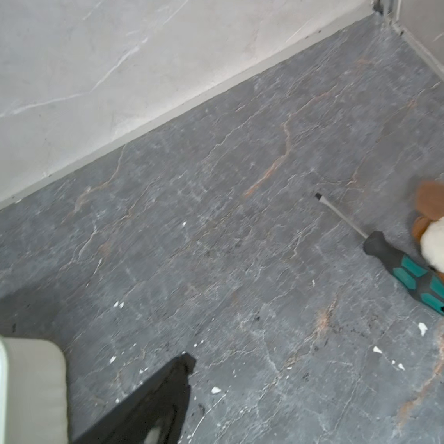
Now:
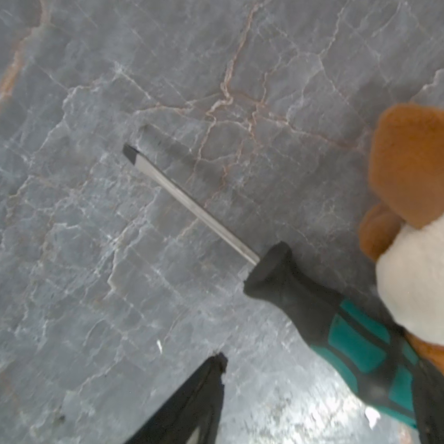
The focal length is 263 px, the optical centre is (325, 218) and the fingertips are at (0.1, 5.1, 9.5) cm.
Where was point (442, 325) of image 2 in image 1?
out of view
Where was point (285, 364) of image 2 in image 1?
[376, 296]
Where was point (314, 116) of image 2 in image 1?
[390, 187]
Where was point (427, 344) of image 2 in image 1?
out of view
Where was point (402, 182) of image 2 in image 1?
[429, 206]
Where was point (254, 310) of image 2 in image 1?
[361, 267]
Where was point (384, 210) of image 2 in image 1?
[422, 218]
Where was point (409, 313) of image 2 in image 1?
[436, 252]
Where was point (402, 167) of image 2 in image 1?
[428, 201]
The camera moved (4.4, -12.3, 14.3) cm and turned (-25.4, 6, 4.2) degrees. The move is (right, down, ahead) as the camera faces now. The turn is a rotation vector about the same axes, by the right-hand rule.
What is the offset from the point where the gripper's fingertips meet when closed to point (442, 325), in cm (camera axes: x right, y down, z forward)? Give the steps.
Same point in image 1: out of view, so can't triangulate
Depth by eye: about 9.9 cm
Right of the camera: about 4.4 cm
Down from the camera: about 3.8 cm
From the fingertips = (right, down, depth) - fingertips = (4.4, 3.8, 9.9) - (0.1, 5.1, 9.5) = (4.3, -1.3, 0.4) cm
Between the fingers? maybe
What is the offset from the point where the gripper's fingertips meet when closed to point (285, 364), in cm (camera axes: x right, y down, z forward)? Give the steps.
Same point in image 1: (376, 296)
Lens distortion: small
Without the rotation = (376, 296) rotated by (25.4, -6, -4.2) degrees = (348, 174)
Parallax in y = 174 - 364 = -190 px
Pixels from centre = 174 - 218 = -44 px
Depth = (focal length * move down - pixels from centre * move ahead) / parallax = (263 * (-12.3) - (-44) * 14.3) / (-190) = (-3234.9 - (-629.2)) / (-190) = -2605.7 / (-190) = 13.7 cm
Right of the camera: about -2.1 cm
Down from the camera: about 7.1 cm
From the fingertips = (right, down, depth) - fingertips = (-2.1, 7.1, 13.7) - (0.1, 5.1, 9.5) = (-2.2, 2.0, 4.2) cm
Between the fingers? no
